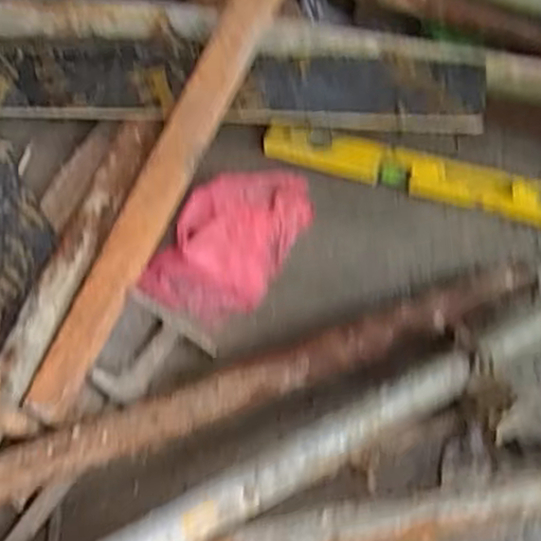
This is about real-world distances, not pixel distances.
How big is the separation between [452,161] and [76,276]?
539 millimetres

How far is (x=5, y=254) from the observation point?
3.214 feet

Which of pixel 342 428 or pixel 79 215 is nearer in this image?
pixel 342 428

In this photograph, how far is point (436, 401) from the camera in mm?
830

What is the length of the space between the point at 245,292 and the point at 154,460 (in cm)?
24.7

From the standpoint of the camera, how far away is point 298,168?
1.069 metres

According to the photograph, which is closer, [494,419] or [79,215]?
[494,419]

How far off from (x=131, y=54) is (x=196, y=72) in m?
0.141

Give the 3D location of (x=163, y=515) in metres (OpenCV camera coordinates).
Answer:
(-0.107, 0.244, 0.742)

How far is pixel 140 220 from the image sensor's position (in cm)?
90.1

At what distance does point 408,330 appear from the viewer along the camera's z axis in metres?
0.907

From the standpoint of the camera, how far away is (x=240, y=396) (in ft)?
2.768

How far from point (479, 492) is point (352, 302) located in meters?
0.323

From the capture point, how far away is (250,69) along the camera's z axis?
0.971 m

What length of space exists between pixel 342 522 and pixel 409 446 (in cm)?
16.0

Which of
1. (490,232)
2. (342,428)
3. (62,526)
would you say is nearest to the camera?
(342,428)

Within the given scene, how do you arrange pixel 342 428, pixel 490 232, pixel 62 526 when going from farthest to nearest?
pixel 490 232, pixel 62 526, pixel 342 428

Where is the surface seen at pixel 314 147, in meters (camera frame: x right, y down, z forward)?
(0.064, -0.177, 1.069)

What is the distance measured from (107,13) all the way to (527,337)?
0.676m

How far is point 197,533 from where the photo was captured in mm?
745

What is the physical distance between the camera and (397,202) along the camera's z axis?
104.6 cm

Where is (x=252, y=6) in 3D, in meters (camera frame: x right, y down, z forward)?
(-0.024, -0.346, 0.972)
